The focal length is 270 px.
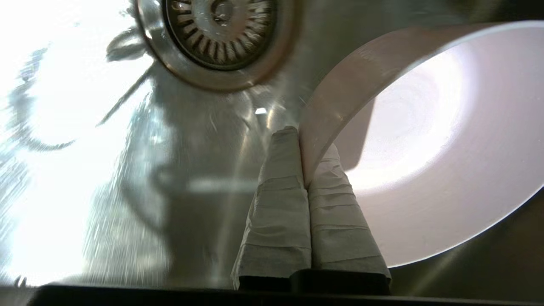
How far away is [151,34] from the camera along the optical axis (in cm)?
22.7

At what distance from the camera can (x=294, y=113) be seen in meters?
0.288

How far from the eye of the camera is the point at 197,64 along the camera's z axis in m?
0.250

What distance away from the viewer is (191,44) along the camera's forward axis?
24.2 centimetres

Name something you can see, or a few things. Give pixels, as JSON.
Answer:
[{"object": "pink bowl", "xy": [424, 140]}, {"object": "drain", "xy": [221, 38]}]

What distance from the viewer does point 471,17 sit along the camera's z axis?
0.861ft

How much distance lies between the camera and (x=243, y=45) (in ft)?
0.830

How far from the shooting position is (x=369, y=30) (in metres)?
0.271

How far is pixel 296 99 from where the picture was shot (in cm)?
28.3
